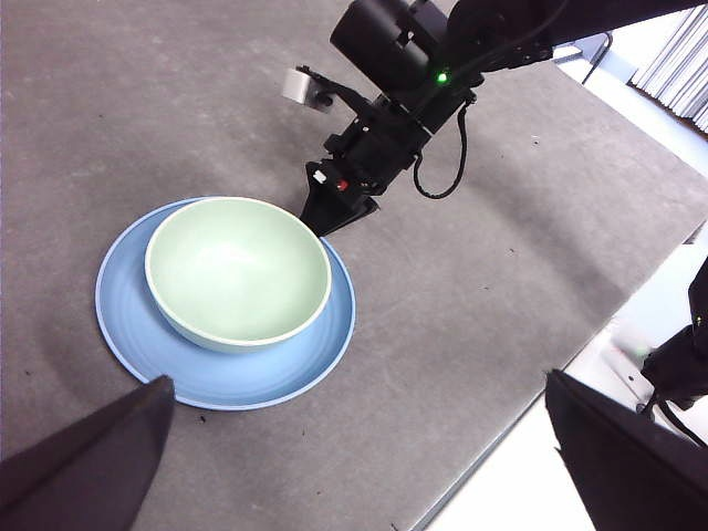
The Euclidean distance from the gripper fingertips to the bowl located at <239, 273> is 33.0 centimetres.
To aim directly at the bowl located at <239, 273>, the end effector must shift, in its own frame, down.
